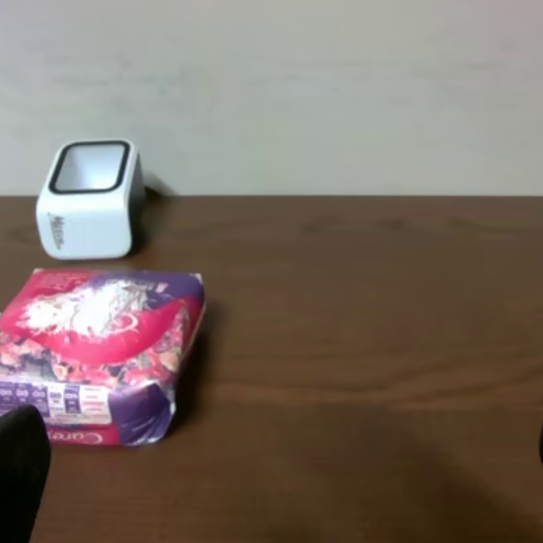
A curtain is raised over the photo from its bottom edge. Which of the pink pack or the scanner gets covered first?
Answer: the pink pack
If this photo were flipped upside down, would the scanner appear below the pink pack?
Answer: yes
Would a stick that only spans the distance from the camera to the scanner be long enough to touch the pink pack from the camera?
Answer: yes
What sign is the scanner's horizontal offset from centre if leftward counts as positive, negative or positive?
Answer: positive
